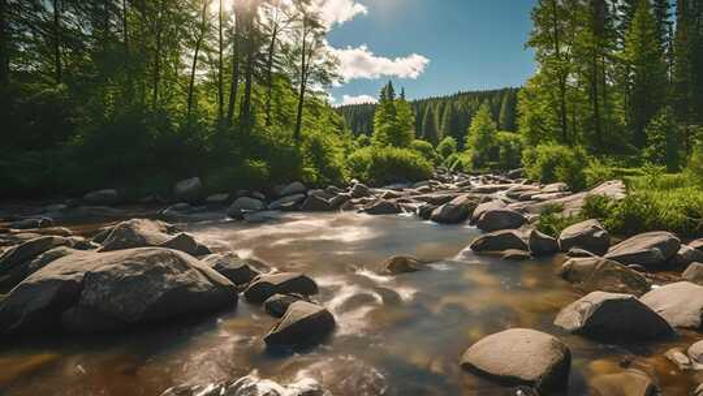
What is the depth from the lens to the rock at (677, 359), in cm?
458.2
